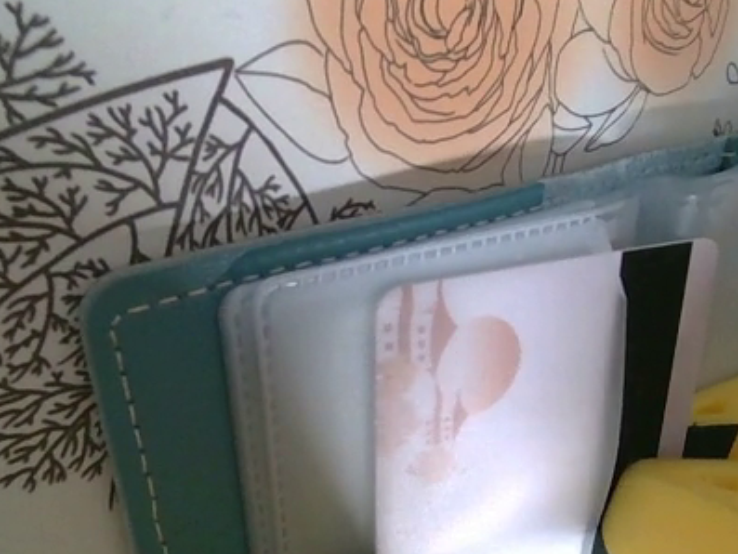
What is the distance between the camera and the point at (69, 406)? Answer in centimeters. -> 7.0cm.
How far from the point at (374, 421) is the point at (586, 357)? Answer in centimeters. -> 3.3cm.
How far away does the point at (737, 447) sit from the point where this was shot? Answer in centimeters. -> 11.0cm.
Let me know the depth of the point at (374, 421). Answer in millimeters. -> 83mm.
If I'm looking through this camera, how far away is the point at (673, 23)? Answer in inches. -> 4.3in.
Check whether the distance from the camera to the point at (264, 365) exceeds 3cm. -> Yes.
